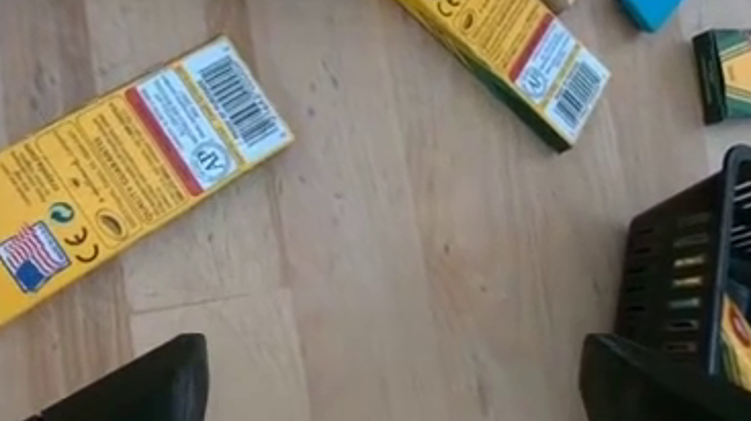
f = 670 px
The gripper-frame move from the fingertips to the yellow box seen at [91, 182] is 2.9 inches left, 0.4 inches up and 2.8 inches forward.
